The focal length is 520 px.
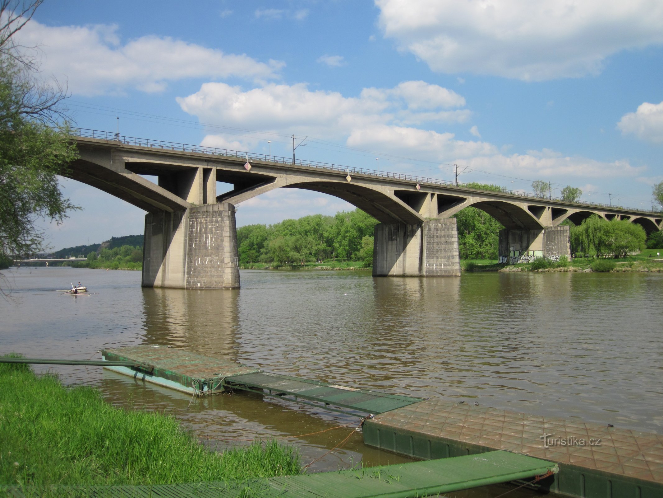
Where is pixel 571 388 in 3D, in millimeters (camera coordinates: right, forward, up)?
(5102, 11008, -2967)

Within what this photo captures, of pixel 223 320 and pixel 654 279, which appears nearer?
pixel 223 320

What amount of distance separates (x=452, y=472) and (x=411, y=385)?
5.90m

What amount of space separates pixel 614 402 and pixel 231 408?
736 cm

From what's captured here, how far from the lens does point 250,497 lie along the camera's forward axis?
463 centimetres

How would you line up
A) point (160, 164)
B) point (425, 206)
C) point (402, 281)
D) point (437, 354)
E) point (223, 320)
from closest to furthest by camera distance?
point (437, 354) → point (223, 320) → point (160, 164) → point (402, 281) → point (425, 206)

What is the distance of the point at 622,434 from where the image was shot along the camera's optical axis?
673cm

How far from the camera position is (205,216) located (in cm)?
4675

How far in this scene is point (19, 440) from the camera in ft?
20.1

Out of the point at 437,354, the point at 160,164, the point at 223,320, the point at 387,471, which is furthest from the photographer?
the point at 160,164

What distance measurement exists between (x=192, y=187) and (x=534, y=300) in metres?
31.9

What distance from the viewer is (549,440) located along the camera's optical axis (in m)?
6.62

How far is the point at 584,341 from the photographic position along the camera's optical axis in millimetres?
17031

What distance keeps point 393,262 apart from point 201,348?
2281 inches

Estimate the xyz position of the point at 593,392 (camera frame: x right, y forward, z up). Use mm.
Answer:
(5398, 10680, -2955)

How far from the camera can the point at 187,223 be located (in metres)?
48.1

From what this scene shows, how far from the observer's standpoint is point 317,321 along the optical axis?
23.9 m

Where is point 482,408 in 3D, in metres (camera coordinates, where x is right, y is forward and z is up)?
(2.42, 8.30, -2.55)

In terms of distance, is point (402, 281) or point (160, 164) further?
point (402, 281)

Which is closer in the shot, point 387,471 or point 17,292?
point 387,471

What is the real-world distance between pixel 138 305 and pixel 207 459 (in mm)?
30405

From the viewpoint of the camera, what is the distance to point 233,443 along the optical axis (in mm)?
8023

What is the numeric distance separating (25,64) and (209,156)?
34.0m
